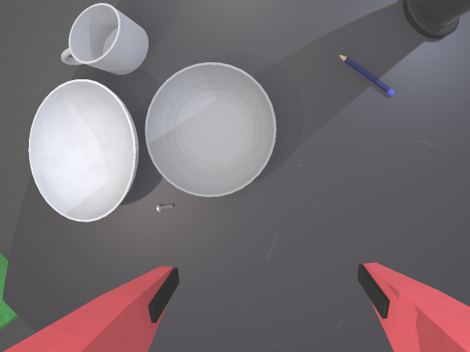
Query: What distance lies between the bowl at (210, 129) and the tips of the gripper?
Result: 29.4 cm
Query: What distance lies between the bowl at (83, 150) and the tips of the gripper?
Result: 40.2 cm
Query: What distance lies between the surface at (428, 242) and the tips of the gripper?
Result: 37.6 cm
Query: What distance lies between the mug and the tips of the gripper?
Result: 41.9 cm
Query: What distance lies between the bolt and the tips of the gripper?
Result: 31.5 cm
